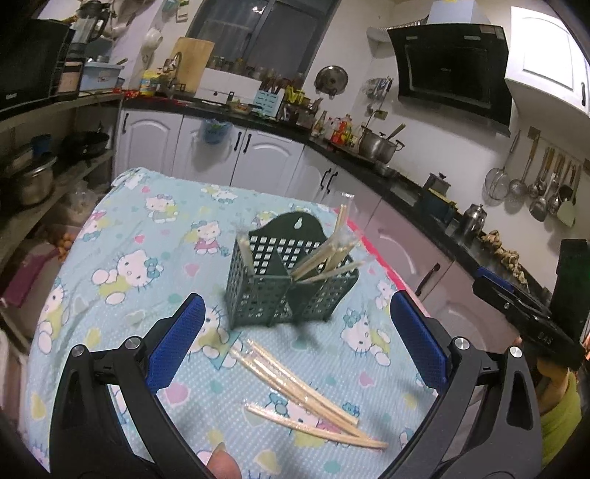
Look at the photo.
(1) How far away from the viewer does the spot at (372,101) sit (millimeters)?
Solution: Approximately 1655 mm
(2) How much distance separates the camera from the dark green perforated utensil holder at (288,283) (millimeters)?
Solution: Approximately 285 mm
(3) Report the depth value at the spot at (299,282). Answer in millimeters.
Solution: Approximately 295 mm
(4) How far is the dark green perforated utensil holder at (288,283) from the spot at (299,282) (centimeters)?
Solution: Approximately 1.7 cm
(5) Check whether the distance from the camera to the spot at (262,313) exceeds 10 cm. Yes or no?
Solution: Yes
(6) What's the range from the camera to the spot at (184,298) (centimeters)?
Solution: Approximately 30.8 cm
